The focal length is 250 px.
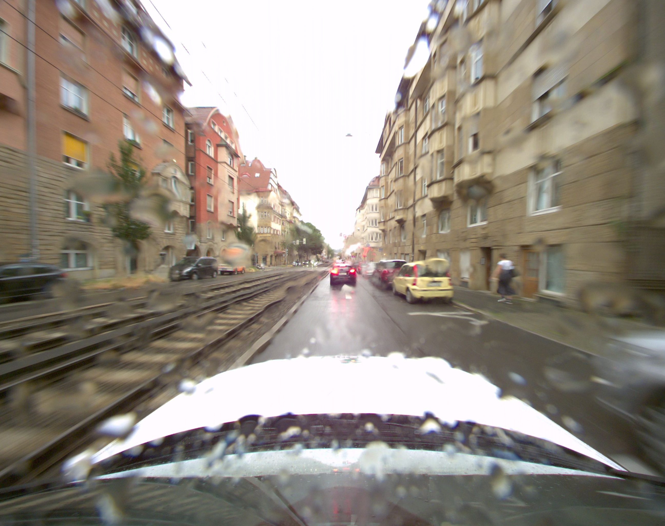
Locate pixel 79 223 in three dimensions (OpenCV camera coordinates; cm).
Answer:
(-1602, -234, 1545)

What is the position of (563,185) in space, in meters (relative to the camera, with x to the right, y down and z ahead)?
(6.95, -2.29, 7.64)

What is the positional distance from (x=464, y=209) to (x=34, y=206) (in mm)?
22877

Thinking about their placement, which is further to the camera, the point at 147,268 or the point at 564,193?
the point at 147,268

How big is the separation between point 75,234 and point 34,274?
24.8 ft

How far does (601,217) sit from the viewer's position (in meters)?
6.51

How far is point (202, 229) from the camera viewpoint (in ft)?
96.5

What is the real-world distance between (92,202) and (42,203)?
2867 millimetres

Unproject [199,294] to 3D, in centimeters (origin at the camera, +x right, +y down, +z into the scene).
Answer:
(-657, 155, 1192)

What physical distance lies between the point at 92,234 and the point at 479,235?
76.5 feet

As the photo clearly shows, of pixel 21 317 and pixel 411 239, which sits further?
pixel 411 239

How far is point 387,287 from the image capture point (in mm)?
14755

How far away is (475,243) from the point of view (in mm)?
12353

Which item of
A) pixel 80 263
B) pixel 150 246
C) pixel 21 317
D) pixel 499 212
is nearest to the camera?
pixel 21 317

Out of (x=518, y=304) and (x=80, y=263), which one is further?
(x=80, y=263)

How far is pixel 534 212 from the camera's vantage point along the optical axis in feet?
29.6

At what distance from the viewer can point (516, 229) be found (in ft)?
31.7

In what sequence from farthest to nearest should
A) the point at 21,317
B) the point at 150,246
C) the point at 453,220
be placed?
1. the point at 150,246
2. the point at 453,220
3. the point at 21,317

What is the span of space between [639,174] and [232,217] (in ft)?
121

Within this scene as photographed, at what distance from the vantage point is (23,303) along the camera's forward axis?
8.88 meters

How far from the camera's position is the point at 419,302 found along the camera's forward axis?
913cm

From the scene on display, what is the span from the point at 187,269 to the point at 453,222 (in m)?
19.2

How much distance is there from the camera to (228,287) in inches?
597
